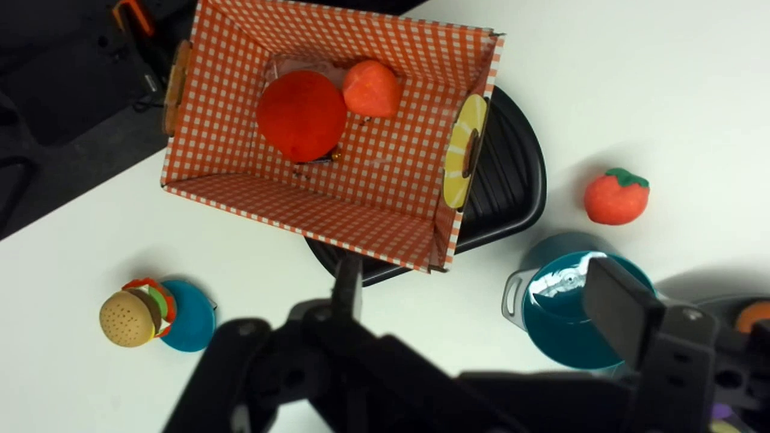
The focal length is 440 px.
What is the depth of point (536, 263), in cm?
41.0
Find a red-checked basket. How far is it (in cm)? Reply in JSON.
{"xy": [362, 202], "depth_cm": 44.8}
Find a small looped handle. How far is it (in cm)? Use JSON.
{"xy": [522, 275], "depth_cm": 39.8}
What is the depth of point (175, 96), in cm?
37.2
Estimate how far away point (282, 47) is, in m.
0.443
